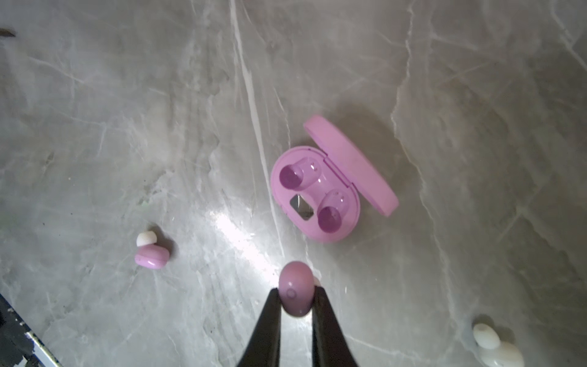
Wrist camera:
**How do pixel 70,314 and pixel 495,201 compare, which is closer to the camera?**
pixel 495,201

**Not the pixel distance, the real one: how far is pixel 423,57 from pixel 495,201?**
0.10 meters

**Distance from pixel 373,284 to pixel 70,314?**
0.24 meters

